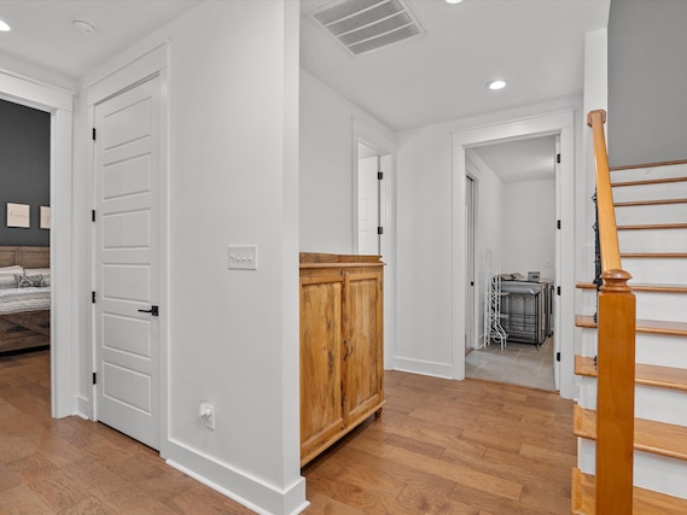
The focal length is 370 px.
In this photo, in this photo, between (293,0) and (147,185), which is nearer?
(293,0)

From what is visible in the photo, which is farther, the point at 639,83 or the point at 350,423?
the point at 639,83

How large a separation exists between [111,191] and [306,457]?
2237mm

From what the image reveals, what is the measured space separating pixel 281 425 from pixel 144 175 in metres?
1.80

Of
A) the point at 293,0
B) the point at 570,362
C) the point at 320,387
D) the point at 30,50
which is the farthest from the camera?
the point at 570,362

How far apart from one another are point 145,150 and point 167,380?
57.8 inches

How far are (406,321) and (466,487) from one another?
2.18 m

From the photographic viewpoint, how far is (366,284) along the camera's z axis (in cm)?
262

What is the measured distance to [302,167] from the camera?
114 inches

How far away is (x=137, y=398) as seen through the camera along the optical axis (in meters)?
2.50

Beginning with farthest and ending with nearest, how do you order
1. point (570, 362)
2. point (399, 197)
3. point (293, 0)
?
1. point (399, 197)
2. point (570, 362)
3. point (293, 0)

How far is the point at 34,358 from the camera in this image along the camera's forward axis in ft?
15.2

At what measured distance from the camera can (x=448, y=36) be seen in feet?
7.75

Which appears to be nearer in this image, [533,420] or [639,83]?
[533,420]

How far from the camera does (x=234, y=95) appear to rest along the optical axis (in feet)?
6.34

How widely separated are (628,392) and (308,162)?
2.53 m

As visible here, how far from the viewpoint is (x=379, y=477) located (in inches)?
81.0

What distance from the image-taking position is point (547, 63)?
266 centimetres

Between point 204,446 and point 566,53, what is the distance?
344 cm

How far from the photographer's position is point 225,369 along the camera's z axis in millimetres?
1966

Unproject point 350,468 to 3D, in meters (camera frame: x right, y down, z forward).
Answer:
(0.05, 1.24, 2.15)

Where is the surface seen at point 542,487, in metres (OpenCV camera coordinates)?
(1.06, 1.23, 1.92)

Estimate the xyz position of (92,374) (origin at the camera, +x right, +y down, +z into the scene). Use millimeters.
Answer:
(-1879, 879, 2834)
